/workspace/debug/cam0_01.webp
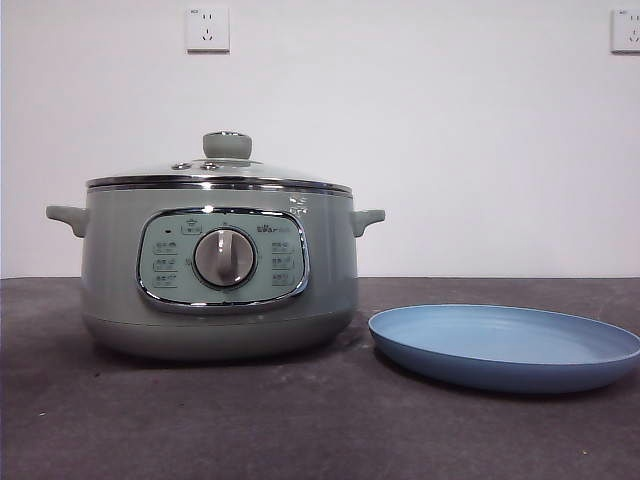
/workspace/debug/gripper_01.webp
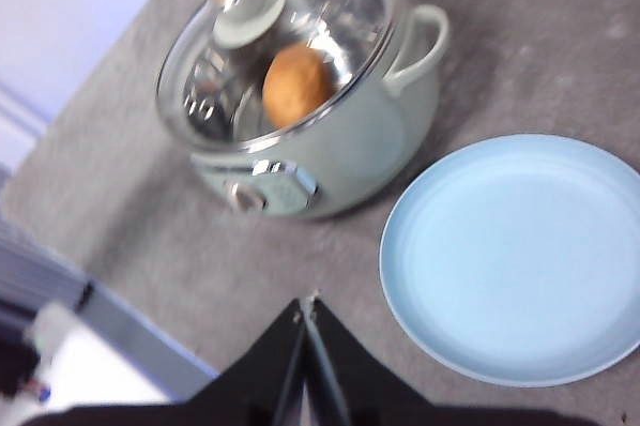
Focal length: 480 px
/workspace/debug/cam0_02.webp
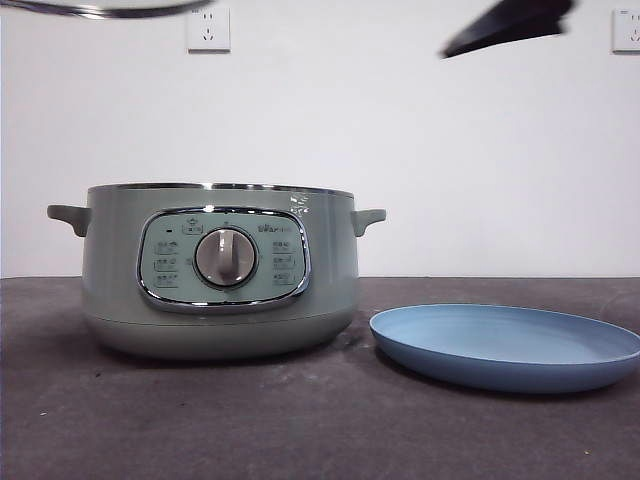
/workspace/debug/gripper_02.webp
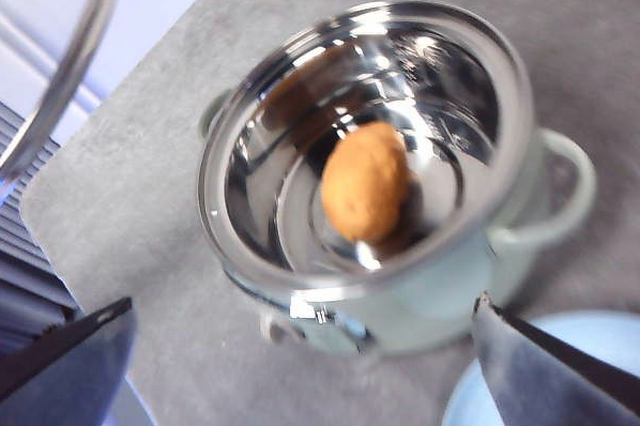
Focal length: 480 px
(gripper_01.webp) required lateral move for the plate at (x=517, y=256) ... right
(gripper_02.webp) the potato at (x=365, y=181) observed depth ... 0.345 metres
